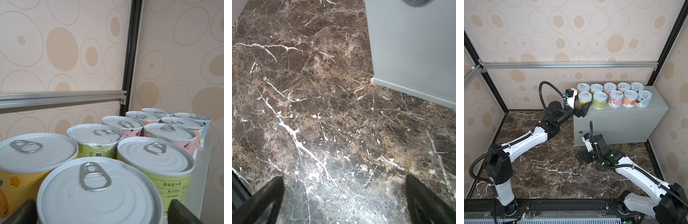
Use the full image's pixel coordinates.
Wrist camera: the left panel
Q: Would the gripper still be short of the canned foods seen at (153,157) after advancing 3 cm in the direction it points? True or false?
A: true
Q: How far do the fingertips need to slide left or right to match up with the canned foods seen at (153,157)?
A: It comes to 5.2 cm right.
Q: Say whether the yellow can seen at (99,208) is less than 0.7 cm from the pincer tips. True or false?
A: false
